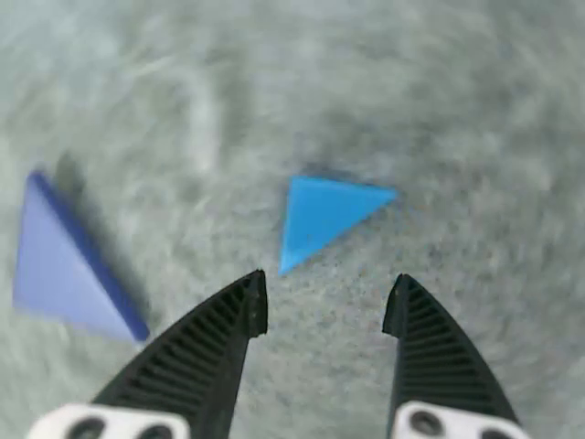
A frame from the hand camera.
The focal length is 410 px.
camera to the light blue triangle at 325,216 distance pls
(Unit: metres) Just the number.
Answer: 0.147
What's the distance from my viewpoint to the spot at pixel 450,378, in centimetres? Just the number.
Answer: 8.7
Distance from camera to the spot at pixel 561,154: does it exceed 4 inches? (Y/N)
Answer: Y
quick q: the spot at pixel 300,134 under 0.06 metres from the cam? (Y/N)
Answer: N
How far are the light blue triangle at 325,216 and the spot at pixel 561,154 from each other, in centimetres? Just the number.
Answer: 8.6
